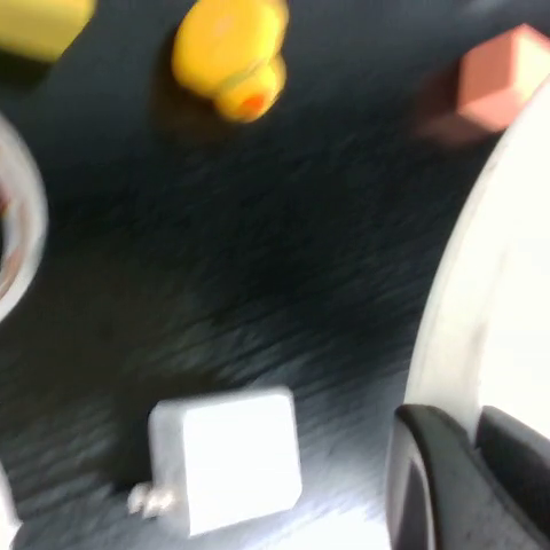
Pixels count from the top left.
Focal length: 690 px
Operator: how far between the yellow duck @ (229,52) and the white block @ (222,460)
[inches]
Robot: Around 6.9 inches
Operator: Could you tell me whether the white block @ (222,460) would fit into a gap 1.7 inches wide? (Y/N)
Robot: N
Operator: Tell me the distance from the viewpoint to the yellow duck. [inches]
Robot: Around 12.0 inches
